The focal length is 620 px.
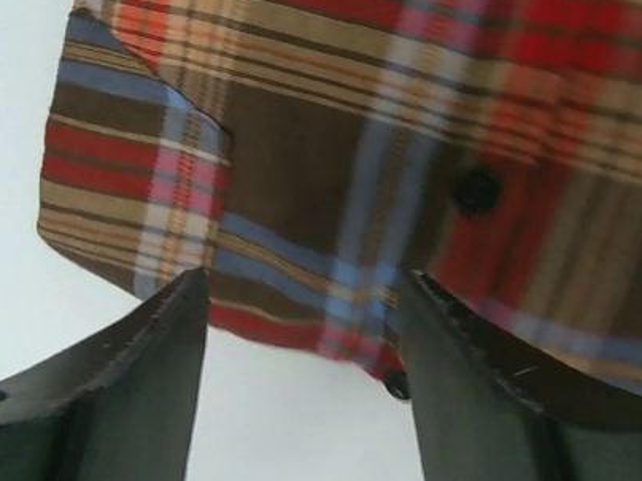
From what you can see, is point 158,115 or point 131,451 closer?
point 131,451

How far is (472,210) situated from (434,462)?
76 mm

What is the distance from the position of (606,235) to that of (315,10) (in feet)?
0.33

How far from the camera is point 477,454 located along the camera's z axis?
3.42 inches

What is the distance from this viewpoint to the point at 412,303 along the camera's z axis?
13.8cm

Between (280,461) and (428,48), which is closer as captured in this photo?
(428,48)

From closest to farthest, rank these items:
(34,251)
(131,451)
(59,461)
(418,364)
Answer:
(59,461)
(131,451)
(418,364)
(34,251)

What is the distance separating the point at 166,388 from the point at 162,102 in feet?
0.34

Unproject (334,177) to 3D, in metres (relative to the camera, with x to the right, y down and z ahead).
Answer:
(0.004, -0.019, 0.177)

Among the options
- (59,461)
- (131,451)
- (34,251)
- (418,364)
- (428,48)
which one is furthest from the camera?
(34,251)

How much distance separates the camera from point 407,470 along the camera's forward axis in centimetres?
26.1

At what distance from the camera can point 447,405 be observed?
105 millimetres

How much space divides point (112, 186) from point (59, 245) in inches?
1.08

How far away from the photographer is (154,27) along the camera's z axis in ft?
0.59

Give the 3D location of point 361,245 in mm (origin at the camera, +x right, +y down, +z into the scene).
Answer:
(12, 0, 182)

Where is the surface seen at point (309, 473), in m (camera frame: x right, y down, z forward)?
(-0.005, 0.098, 0.268)

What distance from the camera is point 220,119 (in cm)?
18.1

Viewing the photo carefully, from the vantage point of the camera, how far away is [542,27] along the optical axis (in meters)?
0.16

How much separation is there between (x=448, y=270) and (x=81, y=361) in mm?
112

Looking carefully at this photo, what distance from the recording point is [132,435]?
0.09 meters

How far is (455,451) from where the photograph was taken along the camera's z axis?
99mm

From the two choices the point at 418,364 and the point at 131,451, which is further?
the point at 418,364

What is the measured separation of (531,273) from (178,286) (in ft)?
0.32
